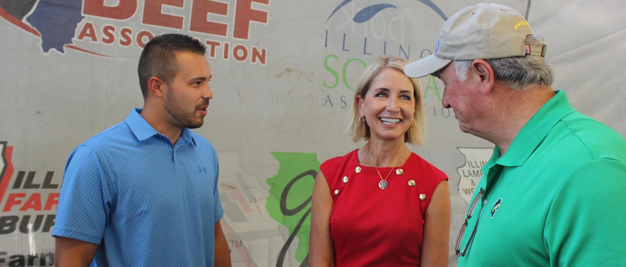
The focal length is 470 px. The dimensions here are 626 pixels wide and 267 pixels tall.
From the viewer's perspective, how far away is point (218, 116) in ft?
6.71

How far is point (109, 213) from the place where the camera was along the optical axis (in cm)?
132

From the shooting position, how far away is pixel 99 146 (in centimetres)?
133

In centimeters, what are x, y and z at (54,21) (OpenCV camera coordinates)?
(-93, -40, 170)

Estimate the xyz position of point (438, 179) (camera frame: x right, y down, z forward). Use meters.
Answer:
(0.43, 0.16, 1.60)

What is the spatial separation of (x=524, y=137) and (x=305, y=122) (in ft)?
4.63

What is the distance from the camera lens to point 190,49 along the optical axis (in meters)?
1.56

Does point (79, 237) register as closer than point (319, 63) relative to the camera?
Yes

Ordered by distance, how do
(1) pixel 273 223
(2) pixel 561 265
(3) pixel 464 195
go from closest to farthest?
(2) pixel 561 265, (1) pixel 273 223, (3) pixel 464 195

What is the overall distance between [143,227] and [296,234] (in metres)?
0.99

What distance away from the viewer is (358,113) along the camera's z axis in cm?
180

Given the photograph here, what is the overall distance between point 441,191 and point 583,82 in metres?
2.24

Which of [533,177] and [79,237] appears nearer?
[533,177]

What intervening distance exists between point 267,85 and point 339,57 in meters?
0.44

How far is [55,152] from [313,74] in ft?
3.81

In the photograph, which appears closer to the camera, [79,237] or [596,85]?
[79,237]

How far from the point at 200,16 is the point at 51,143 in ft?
2.52

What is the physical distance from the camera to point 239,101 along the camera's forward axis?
209cm

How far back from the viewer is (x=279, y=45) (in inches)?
85.7

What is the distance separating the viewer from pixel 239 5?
2078 millimetres

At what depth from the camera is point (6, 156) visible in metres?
1.63

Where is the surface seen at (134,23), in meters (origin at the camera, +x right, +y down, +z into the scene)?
(-0.70, -0.43, 1.85)

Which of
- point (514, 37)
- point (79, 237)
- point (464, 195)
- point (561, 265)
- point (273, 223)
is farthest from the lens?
point (464, 195)
